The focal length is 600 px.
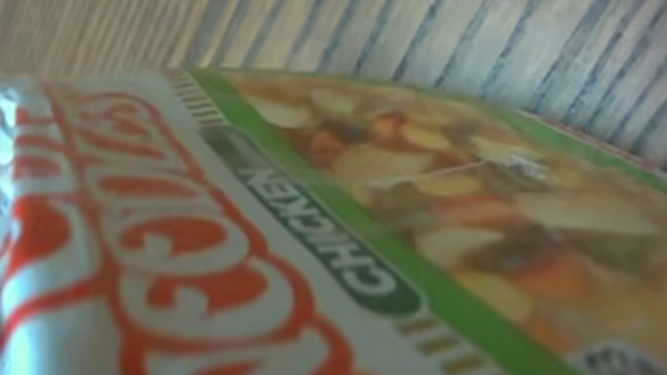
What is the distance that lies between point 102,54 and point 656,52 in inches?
6.02

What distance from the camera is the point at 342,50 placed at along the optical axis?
0.150 m

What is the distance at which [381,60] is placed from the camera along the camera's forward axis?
146 millimetres

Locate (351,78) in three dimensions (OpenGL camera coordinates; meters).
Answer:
(0.004, 0.026, -0.142)

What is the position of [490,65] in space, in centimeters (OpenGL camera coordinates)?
(3.5, 2.7, -13.5)

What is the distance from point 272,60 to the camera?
159 millimetres

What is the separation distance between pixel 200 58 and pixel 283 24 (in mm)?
29

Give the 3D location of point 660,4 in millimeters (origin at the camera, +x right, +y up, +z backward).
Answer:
(64, 36, -120)

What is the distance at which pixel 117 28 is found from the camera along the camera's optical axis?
0.601ft

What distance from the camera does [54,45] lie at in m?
0.196

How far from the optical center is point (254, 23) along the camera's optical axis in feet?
0.528

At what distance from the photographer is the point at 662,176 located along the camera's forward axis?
0.391 ft

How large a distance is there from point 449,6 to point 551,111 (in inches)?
1.30

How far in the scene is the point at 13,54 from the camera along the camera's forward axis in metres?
0.205

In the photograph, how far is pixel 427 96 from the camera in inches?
5.25
